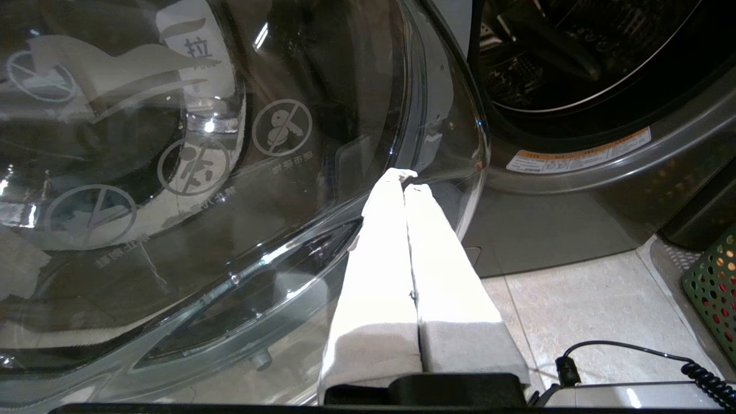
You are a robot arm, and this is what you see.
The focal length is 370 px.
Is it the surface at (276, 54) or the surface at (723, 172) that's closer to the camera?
The surface at (276, 54) is closer.
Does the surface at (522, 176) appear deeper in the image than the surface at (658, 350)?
No
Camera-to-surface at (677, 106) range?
59.3 cm from the camera.
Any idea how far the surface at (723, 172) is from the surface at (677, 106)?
It's about 27.3 cm.
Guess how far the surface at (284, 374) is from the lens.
I'd say 75.8 cm.
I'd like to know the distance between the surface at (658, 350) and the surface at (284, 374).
Looks like 76.6 cm.
